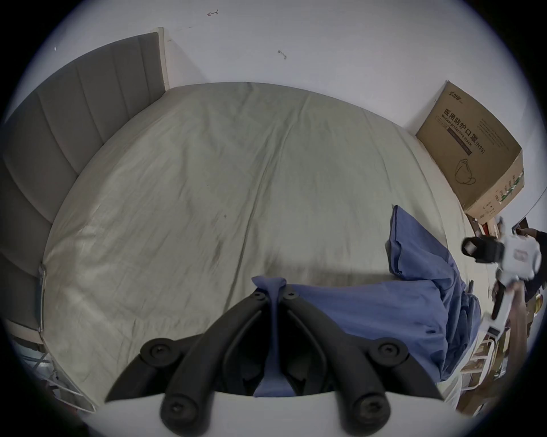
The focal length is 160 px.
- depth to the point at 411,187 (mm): 338
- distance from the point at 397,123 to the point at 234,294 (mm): 1148
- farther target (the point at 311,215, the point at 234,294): point at 311,215
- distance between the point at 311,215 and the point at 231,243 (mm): 125
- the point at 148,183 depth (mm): 232
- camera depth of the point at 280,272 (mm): 192
